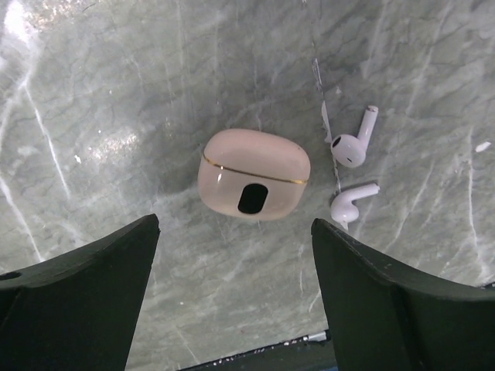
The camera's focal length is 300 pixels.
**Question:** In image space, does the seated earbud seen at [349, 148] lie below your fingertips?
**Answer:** no

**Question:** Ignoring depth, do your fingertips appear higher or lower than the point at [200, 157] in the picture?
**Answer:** lower

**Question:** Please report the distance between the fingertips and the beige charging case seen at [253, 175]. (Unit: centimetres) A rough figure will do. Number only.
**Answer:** 3

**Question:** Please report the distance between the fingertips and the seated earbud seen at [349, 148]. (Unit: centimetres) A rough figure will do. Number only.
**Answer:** 7

